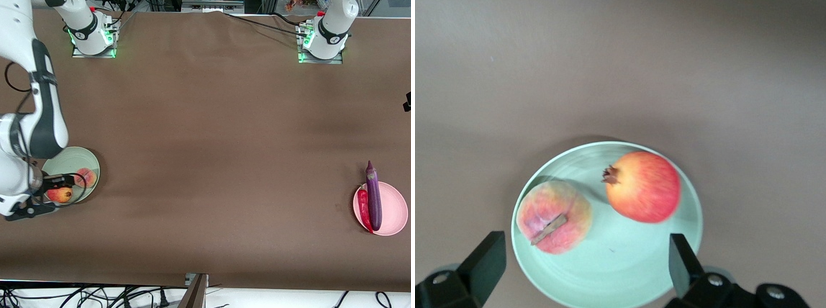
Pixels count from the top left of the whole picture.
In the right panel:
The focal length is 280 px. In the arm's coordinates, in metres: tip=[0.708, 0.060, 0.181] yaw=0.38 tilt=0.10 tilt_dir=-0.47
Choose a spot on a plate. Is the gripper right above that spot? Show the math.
Plate: at (613, 280)
Spot straight below the gripper: (588, 160)
Error right in the picture ≈ 0.030 m
Error up in the picture ≈ -0.168 m
Picture right, in the arm's axes = (cos(yaw), sin(yaw)) = (cos(0.38), sin(0.38)) = (0.929, 0.371)
Picture up, in the arm's axes = (-sin(yaw), cos(yaw)) = (-0.371, 0.929)
Move = error right × picture right + error up × picture up = 0.030 × (0.929, 0.371) + (-0.168) × (-0.371, 0.929) = (0.090, -0.145) m
Goal = tip + move = (0.708, 0.060) + (0.090, -0.145) = (0.798, -0.085) m
Length of the move = √(0.090² + (-0.145)²) = 0.171 m
Lined up (within 0.02 m)? 0.171 ≥ 0.02, so no
